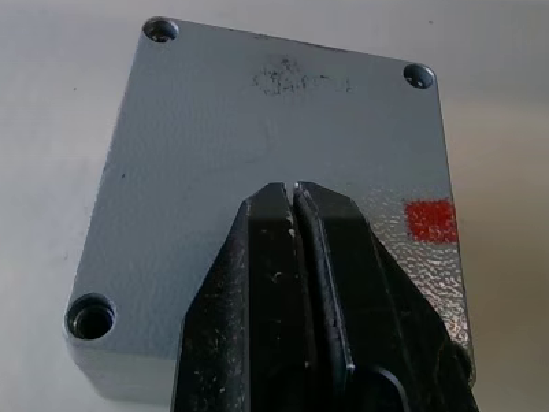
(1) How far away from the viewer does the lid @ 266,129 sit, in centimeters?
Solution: About 11.2 cm.
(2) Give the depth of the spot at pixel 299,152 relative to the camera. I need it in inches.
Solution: About 4.4 in.
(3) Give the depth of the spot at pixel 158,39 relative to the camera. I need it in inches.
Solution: About 4.7 in.
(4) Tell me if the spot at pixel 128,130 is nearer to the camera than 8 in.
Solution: Yes.
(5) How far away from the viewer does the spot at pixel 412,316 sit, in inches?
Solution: About 2.7 in.
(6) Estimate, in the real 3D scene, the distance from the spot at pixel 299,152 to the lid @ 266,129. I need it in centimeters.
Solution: About 0.8 cm.
